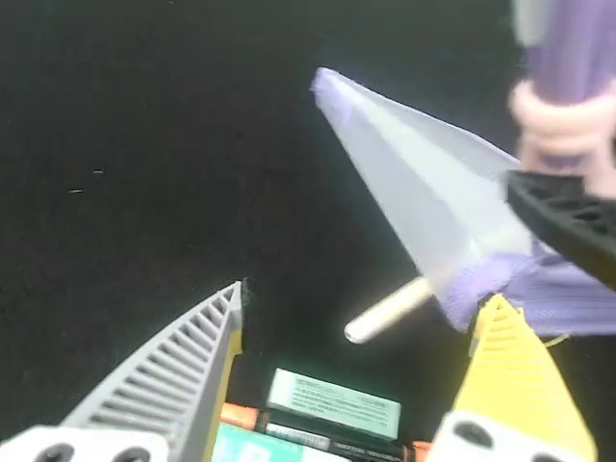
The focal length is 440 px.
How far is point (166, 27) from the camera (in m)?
0.41
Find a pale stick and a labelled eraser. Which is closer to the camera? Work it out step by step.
Pale stick: pixel (390, 312), depth ≈ 25.8 cm
Labelled eraser: pixel (334, 402), depth ≈ 21.7 cm
Compare the depths: 21.7 < 25.8
Answer: labelled eraser
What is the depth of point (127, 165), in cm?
30.8
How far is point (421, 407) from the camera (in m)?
0.23
